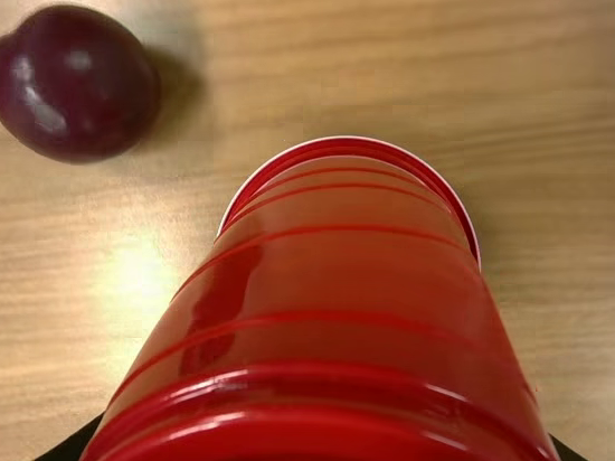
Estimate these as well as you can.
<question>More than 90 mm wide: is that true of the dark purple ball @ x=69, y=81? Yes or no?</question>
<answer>no</answer>
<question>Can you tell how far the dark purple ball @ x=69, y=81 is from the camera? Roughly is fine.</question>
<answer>13 cm</answer>
